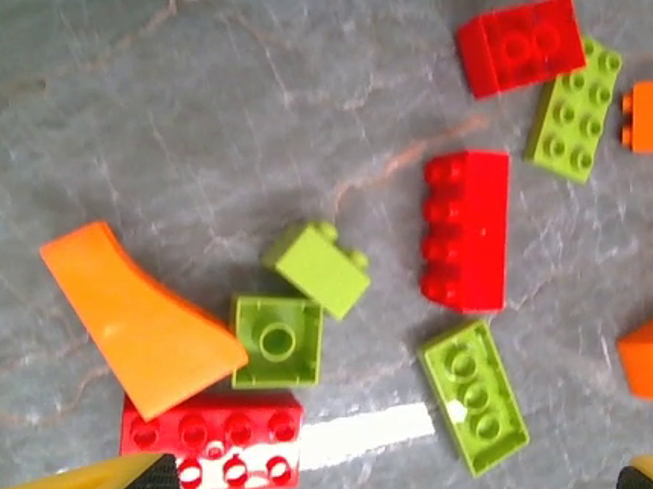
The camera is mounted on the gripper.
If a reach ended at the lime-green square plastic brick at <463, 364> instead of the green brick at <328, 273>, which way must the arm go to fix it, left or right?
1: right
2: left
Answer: 2
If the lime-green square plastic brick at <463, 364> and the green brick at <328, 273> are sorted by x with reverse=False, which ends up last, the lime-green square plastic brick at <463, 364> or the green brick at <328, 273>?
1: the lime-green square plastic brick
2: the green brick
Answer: 1
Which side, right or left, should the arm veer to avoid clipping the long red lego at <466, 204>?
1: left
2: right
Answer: 1
